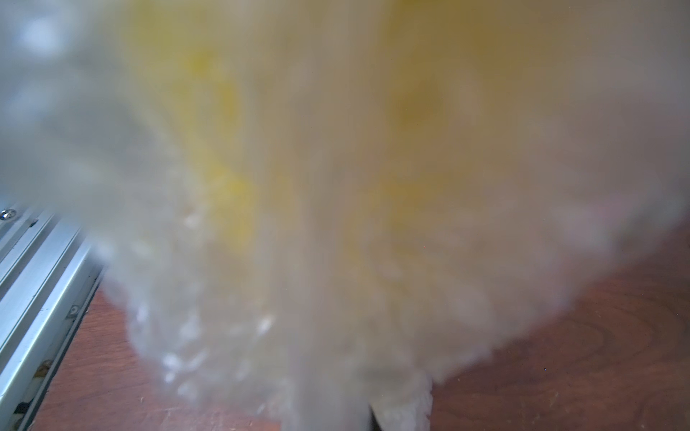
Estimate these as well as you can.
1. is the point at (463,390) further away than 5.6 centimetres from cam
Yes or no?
Yes.
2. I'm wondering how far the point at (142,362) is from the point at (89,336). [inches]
1.6 inches.
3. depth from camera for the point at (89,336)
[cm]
14.9 centimetres.
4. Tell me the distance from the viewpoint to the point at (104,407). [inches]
5.1 inches.
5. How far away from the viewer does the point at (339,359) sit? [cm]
12.8 centimetres.
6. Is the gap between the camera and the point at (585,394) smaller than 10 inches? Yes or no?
Yes.
